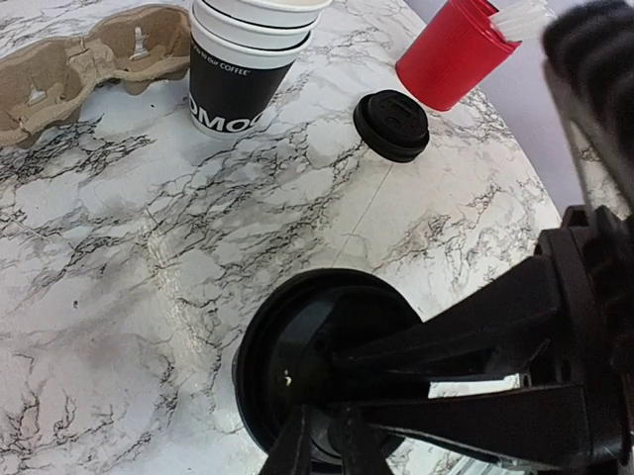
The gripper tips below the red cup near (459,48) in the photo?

Yes

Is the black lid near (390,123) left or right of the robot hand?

Right

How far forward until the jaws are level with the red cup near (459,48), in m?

Approx. 0.339 meters

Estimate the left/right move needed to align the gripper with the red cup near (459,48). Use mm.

Right by 162 millimeters

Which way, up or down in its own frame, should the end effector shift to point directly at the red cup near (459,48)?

Up

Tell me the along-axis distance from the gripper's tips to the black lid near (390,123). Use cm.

Approx. 28.9 centimeters

